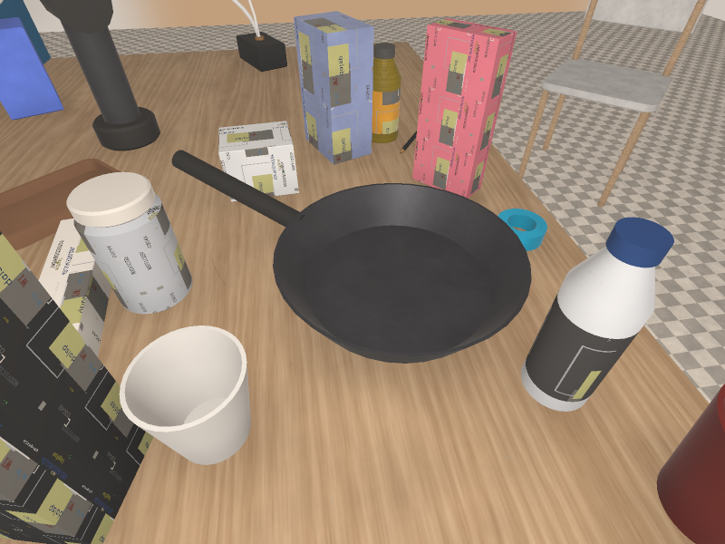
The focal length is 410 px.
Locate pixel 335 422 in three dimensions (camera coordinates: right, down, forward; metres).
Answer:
(-0.020, 0.116, 0.314)

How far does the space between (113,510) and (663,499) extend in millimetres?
360

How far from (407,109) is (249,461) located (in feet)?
2.10

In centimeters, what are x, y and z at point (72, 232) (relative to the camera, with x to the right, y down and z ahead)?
(-29.7, -4.0, 42.2)

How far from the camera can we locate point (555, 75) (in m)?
1.77

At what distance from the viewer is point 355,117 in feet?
1.86

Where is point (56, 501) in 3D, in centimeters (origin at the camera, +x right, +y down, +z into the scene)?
(-16.2, 12.1, 21.7)

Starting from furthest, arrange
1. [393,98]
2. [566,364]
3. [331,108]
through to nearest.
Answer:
1. [393,98]
2. [331,108]
3. [566,364]

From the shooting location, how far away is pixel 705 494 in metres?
0.23

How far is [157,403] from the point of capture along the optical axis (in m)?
0.28

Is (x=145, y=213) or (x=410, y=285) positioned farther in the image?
(x=410, y=285)

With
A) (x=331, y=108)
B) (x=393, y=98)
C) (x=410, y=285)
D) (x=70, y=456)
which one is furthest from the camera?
(x=393, y=98)

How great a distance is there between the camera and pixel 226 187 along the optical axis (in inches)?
17.72

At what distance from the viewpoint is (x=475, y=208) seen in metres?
0.45

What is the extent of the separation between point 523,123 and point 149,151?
2.38m

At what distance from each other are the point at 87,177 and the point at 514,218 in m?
0.57

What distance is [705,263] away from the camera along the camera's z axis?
1590mm

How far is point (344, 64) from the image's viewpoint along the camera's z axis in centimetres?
51.2

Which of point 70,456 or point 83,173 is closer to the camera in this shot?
point 70,456

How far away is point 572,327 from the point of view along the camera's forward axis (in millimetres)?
268

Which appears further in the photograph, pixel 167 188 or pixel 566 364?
pixel 167 188

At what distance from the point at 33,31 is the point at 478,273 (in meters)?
1.86

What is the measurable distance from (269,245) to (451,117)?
258 mm
